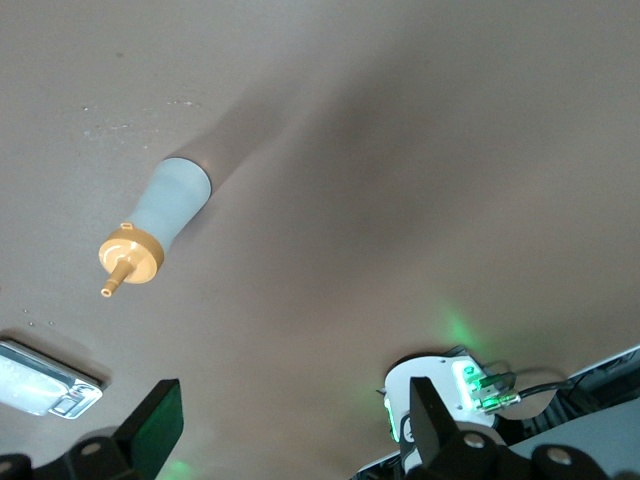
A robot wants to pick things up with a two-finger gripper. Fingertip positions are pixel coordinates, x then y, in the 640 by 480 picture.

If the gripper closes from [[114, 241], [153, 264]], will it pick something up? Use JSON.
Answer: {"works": false, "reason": "too_narrow"}

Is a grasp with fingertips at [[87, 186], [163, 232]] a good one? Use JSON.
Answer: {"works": false, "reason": "finger_hits_object"}

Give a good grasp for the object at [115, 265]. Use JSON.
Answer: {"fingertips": [[95, 231], [170, 273]]}

